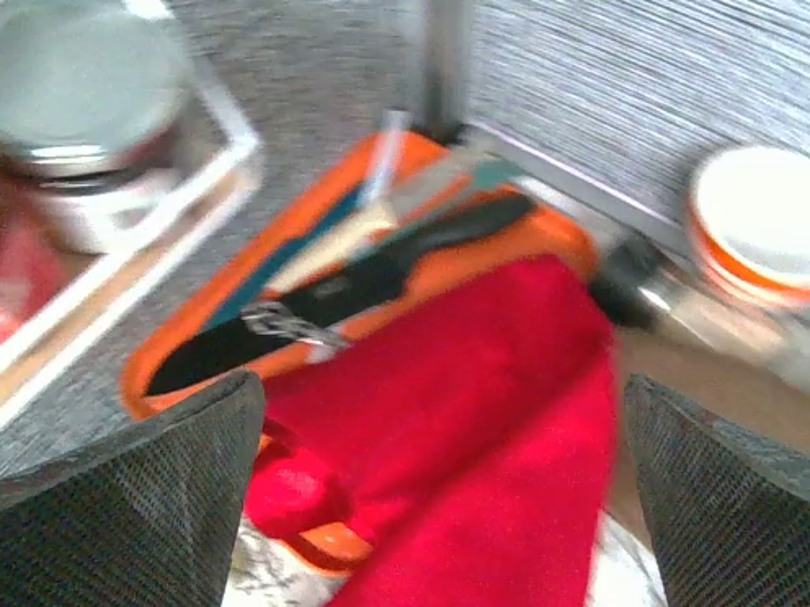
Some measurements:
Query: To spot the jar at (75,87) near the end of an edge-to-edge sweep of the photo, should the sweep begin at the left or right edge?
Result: right
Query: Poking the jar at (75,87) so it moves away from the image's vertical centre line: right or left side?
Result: right
